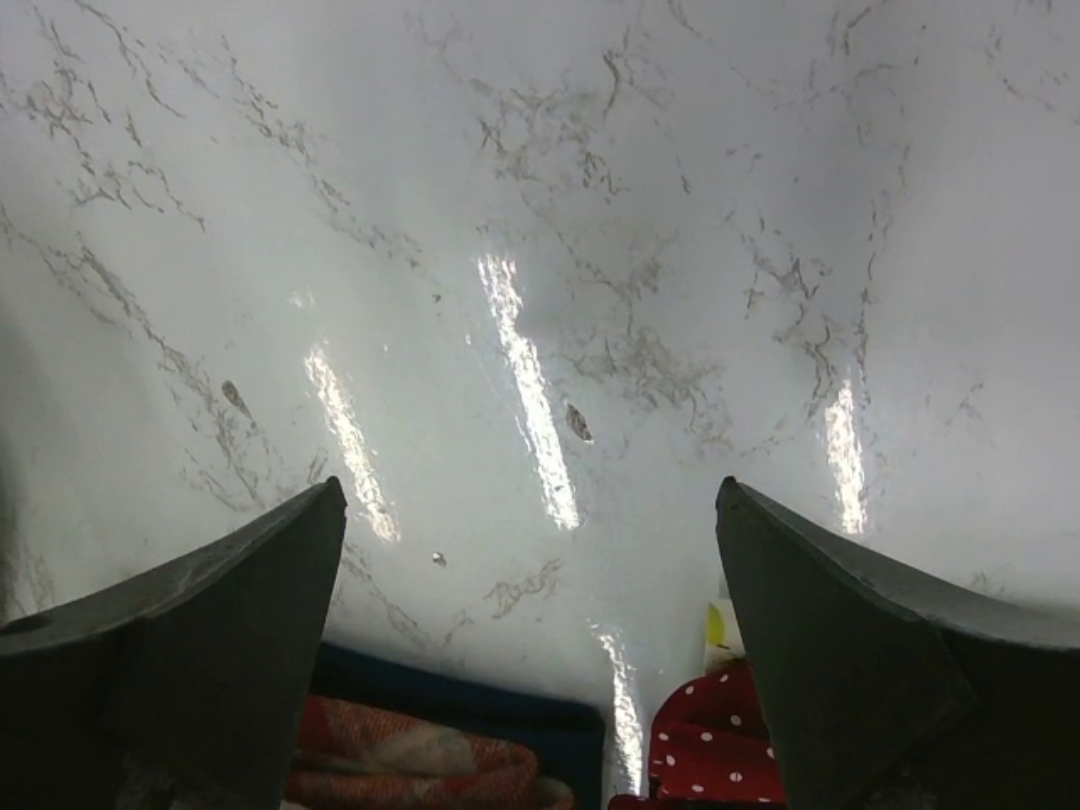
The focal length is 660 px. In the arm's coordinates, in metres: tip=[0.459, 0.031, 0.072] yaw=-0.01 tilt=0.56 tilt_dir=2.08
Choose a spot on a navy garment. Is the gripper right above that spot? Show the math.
Navy garment: pixel (561, 733)
Where the gripper would land: (585, 408)
Gap right in the image ≈ -0.004 m
Gap up in the image ≈ -0.127 m
Image right, in the arm's axes = (cos(yaw), sin(yaw)) = (cos(-0.01), sin(-0.01)) = (1.000, -0.010)
Image up, in the arm's axes = (-sin(yaw), cos(yaw)) = (0.010, 1.000)
Move = gap right × image right + gap up × image up = -0.004 × (1.000, -0.010) + (-0.127) × (0.010, 1.000) = (-0.005, -0.127) m
Target = tip + move = (0.459, 0.031) + (-0.005, -0.127) = (0.454, -0.096) m
Distance to move = √((-0.005)² + (-0.127)²) = 0.127 m
Lined up (within 0.02 m)? 0.127 ≥ 0.02, so no
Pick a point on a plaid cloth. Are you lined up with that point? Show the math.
Plaid cloth: pixel (365, 758)
Where the gripper would land: (585, 408)
Gap right in the image ≈ -0.072 m
Gap up in the image ≈ -0.135 m
Image right, in the arm's axes = (cos(yaw), sin(yaw)) = (cos(-0.01), sin(-0.01)) = (1.000, -0.010)
Image up, in the arm's axes = (-sin(yaw), cos(yaw)) = (0.010, 1.000)
Move = gap right × image right + gap up × image up = -0.072 × (1.000, -0.010) + (-0.135) × (0.010, 1.000) = (-0.073, -0.134) m
Target = tip + move = (0.459, 0.031) + (-0.073, -0.134) = (0.386, -0.103) m
Distance to move = √((-0.073)² + (-0.134)²) = 0.153 m
Lined up (within 0.02 m)? 0.153 ≥ 0.02, so no
